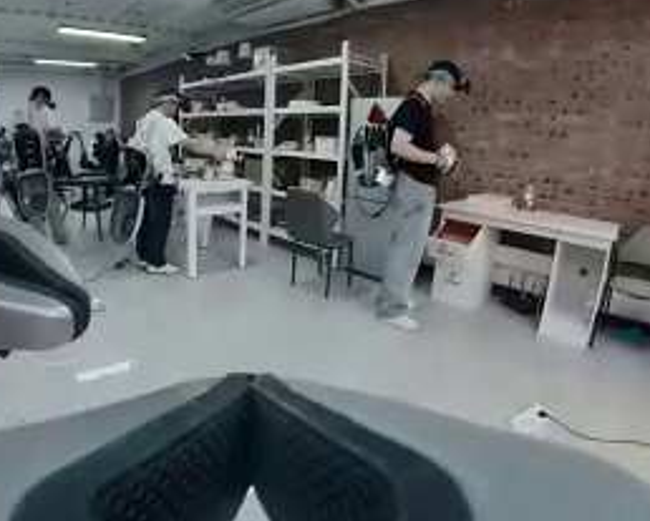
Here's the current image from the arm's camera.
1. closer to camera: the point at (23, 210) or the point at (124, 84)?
the point at (23, 210)
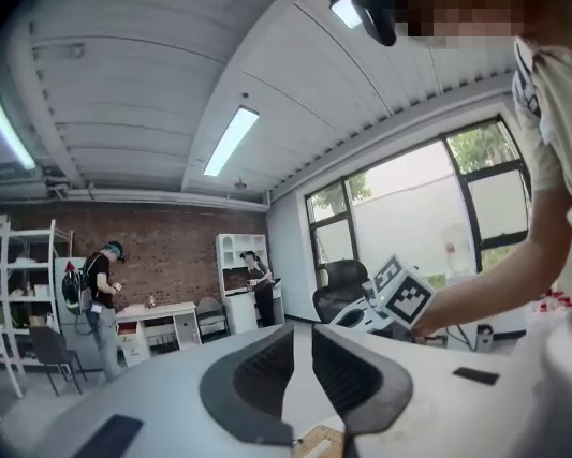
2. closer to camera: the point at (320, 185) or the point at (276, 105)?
the point at (276, 105)
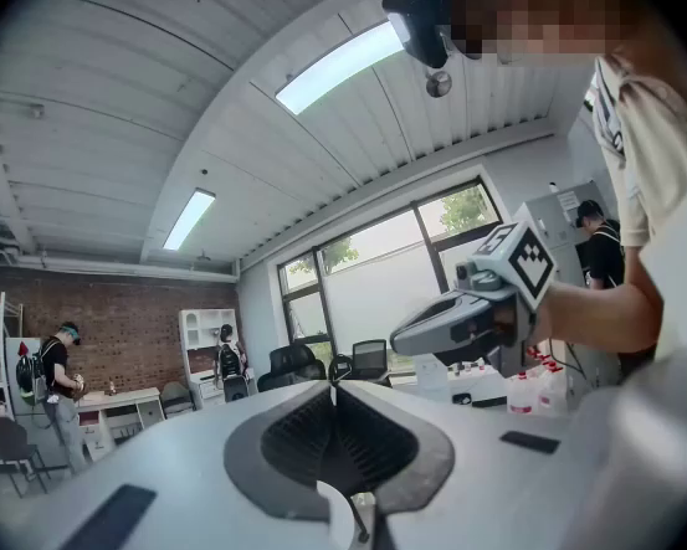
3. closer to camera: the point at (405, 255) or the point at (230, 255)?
the point at (405, 255)
